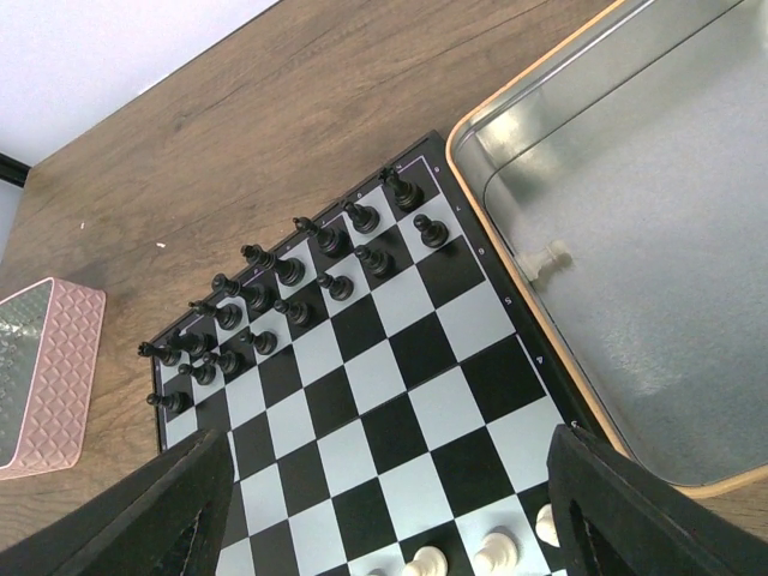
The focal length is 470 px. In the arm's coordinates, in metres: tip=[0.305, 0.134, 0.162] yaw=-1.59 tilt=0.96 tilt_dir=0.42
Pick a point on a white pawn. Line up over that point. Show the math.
White pawn: pixel (497, 558)
Where the gripper would land: (556, 472)
Offset right in the picture ≈ -0.022 m
Offset up in the picture ≈ -0.032 m
Picture right, in the arm's axes = (cos(yaw), sin(yaw)) = (cos(-1.59), sin(-1.59)) = (-0.019, -1.000)
Picture up, in the arm's axes = (-sin(yaw), cos(yaw)) = (1.000, -0.019)
Move = offset right × picture right + offset up × picture up = -0.022 × (-0.019, -1.000) + (-0.032) × (1.000, -0.019) = (-0.032, 0.023) m
Target = tip + move = (0.305, 0.134) + (-0.032, 0.023) = (0.273, 0.157) m
Distance to move = √((-0.032)² + 0.023²) = 0.039 m
Lined up to begin with (within 0.02 m)? 0.039 ≥ 0.02, so no
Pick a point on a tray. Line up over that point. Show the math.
Tray: pixel (622, 149)
Where the gripper would land: (556, 472)
Offset right in the picture ≈ 0.054 m
Offset up in the picture ≈ 0.153 m
Picture right, in the arm's axes = (cos(yaw), sin(yaw)) = (cos(-1.59), sin(-1.59)) = (-0.019, -1.000)
Picture up, in the arm's axes = (-sin(yaw), cos(yaw)) = (1.000, -0.019)
Move = offset right × picture right + offset up × picture up = 0.054 × (-0.019, -1.000) + 0.153 × (1.000, -0.019) = (0.152, -0.057) m
Target = tip + move = (0.305, 0.134) + (0.152, -0.057) = (0.457, 0.077) m
Distance to move = √(0.152² + (-0.057)²) = 0.162 m
Lined up to begin with (within 0.02 m)? 0.162 ≥ 0.02, so no
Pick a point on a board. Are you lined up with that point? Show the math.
Board: pixel (390, 431)
Where the gripper would land: (556, 472)
Offset right in the picture ≈ -0.078 m
Offset up in the picture ≈ 0.020 m
Picture right, in the arm's axes = (cos(yaw), sin(yaw)) = (cos(-1.59), sin(-1.59)) = (-0.019, -1.000)
Picture up, in the arm's axes = (-sin(yaw), cos(yaw)) = (1.000, -0.019)
Move = offset right × picture right + offset up × picture up = -0.078 × (-0.019, -1.000) + 0.020 × (1.000, -0.019) = (0.021, 0.078) m
Target = tip + move = (0.305, 0.134) + (0.021, 0.078) = (0.326, 0.212) m
Distance to move = √(0.021² + 0.078²) = 0.081 m
Lined up (within 0.02 m)? 0.081 ≥ 0.02, so no
